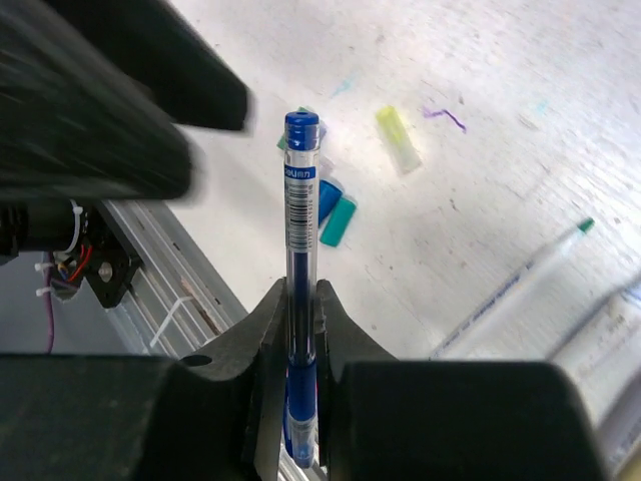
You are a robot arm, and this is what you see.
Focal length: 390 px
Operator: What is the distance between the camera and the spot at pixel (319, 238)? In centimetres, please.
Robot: 25.0 centimetres from the camera.
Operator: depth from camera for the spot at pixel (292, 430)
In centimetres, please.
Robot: 15.7 centimetres, roughly.
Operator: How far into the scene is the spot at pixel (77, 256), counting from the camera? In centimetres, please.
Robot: I'd say 40.3 centimetres.
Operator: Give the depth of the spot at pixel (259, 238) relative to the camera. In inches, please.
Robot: About 11.4 inches from the camera.
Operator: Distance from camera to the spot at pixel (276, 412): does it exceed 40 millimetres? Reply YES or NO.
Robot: YES
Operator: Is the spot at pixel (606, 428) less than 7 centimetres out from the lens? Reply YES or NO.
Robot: NO
